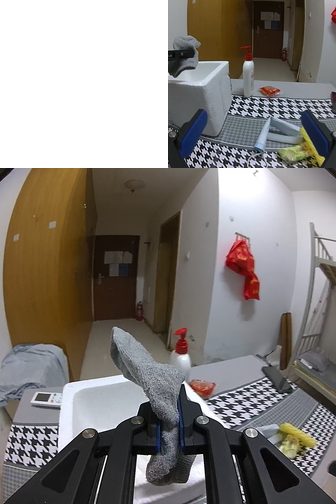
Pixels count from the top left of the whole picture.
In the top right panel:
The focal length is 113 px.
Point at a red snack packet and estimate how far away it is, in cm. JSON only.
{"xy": [269, 90], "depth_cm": 46.2}
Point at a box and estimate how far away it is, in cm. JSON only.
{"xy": [195, 92], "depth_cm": 20.9}
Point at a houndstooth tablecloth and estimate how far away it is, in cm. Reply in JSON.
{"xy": [235, 160], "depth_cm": 20.8}
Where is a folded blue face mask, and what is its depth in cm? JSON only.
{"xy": [279, 129], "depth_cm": 27.6}
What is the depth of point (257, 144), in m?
0.215
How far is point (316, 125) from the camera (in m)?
0.078
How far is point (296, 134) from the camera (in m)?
0.258
